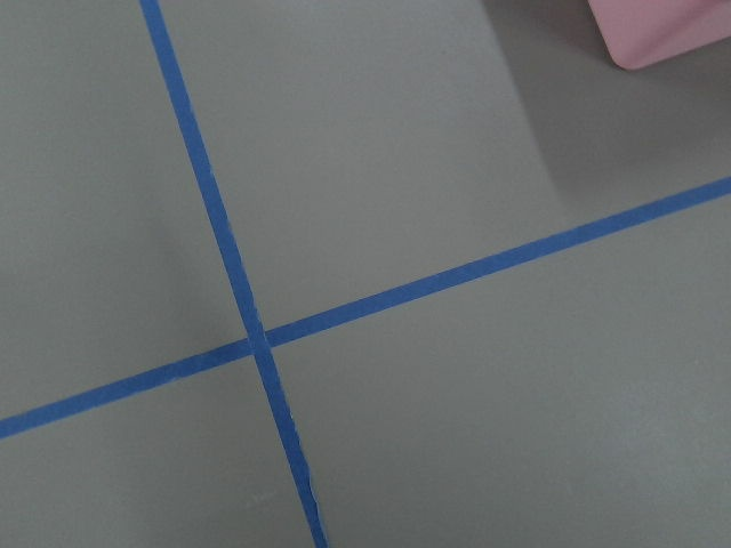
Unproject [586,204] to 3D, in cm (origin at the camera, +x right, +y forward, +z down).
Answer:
(13.0, 31.4, -4.3)

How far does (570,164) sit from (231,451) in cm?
25.7

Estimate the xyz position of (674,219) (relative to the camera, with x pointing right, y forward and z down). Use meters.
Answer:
(0.184, 0.316, -0.034)

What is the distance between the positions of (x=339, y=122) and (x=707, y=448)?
288 millimetres

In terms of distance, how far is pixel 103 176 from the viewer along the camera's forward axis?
0.991ft

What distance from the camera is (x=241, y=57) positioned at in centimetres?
30.9

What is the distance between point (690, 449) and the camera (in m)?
0.31

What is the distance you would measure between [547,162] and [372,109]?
0.354 feet

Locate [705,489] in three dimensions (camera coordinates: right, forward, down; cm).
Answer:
(19.8, 30.9, 12.4)

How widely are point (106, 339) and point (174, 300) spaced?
1.69 inches

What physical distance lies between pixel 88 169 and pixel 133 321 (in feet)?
0.30

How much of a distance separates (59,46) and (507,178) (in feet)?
0.89

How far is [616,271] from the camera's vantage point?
31.3 centimetres

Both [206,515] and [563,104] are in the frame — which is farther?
[563,104]

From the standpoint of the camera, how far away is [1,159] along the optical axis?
30.0 cm

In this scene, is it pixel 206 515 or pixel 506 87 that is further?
pixel 506 87

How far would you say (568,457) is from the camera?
1.003 ft

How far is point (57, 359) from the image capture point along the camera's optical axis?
29.6 centimetres

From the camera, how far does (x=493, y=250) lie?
0.31 m

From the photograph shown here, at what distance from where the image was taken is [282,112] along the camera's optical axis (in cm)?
30.9
